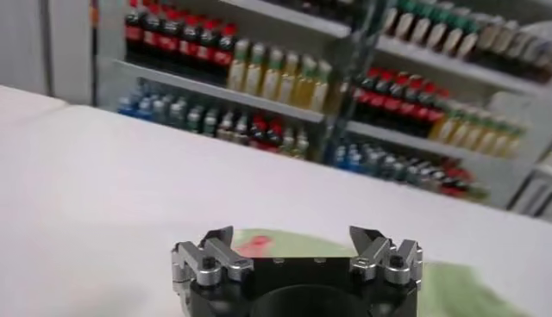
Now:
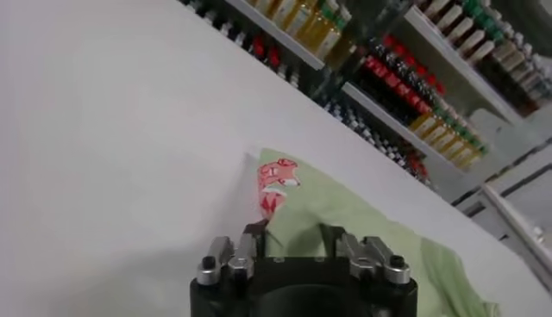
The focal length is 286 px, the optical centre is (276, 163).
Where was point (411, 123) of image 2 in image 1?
[428, 134]
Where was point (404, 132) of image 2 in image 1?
[426, 144]
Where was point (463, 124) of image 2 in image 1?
[483, 115]
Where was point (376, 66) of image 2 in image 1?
[371, 98]
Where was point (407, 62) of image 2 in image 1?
[399, 82]
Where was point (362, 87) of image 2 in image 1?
[366, 120]
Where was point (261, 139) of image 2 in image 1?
[264, 222]
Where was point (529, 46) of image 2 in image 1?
[512, 23]
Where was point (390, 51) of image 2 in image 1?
[378, 80]
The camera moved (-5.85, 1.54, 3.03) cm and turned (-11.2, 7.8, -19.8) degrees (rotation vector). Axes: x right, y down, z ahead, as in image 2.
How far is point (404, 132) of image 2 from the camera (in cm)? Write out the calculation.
Match in image 1: (426, 144)
Lens distortion: small
Without the rotation = (426, 144) rotated by (11.2, -7.8, 19.8) degrees = (389, 134)
Disparity in x = 389 - 404 = -15 px
Pixels from centre = 389 - 276 = 113 px
Depth = (focal length * move right - pixels from centre * move ahead) / disparity = (286 * (-5.85) - 113 * 3.03) / (-15) = (-1673.1 - 342.39) / (-15) = -2015.49 / (-15) = 134.4 cm
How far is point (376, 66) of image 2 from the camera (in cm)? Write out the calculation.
Match in image 1: (371, 98)
Lens distortion: small
Without the rotation = (371, 98) rotated by (11.2, -7.8, 19.8) degrees = (360, 72)
Disparity in x = 360 - 376 = -16 px
Pixels from centre = 360 - 276 = 84 px
Depth = (focal length * move right - pixels from centre * move ahead) / disparity = (286 * (-5.85) - 84 * 3.03) / (-16) = (-1673.1 - 254.52) / (-16) = -1927.62 / (-16) = 120.5 cm
